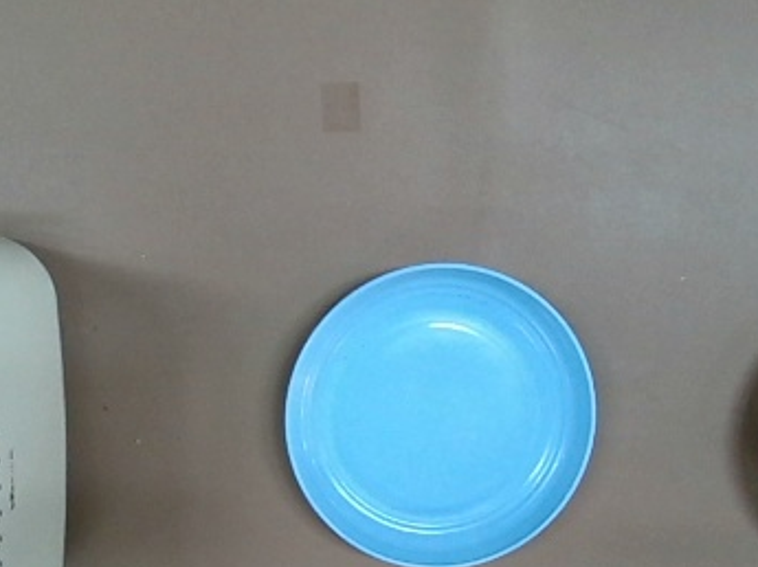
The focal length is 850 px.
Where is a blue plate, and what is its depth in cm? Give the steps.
Location: (440, 392)
Edges: (286, 416), (594, 416)
Size in the image = 594 − 286 = 308 px
Actual size ≈ 19.9 cm
Distance from the camera = focal length × actual size ÷ size in the image = 850 × 19.9 ÷ 308 = 54.9 cm
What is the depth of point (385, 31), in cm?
52.7
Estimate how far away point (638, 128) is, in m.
0.542
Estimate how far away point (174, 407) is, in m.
0.557
